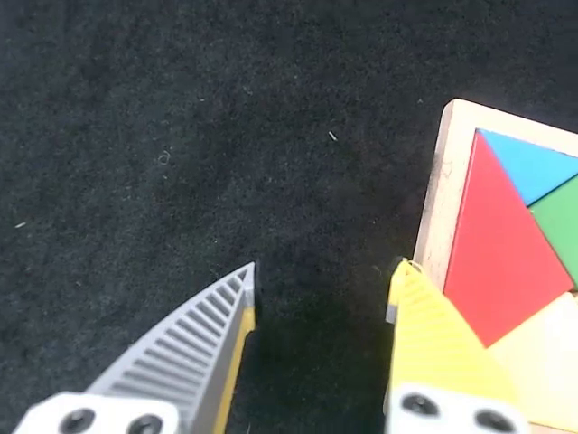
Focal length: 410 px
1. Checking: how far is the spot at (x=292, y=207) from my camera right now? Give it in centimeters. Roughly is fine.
~15 centimeters
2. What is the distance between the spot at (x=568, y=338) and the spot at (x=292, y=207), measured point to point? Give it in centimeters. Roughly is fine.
~11 centimeters
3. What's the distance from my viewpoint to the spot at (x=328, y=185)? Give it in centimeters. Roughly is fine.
~16 centimeters
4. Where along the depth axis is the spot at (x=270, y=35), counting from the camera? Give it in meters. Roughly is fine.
~0.16 meters
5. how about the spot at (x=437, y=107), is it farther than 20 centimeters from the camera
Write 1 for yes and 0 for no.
0
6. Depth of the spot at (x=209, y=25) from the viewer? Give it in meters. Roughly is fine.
~0.16 meters
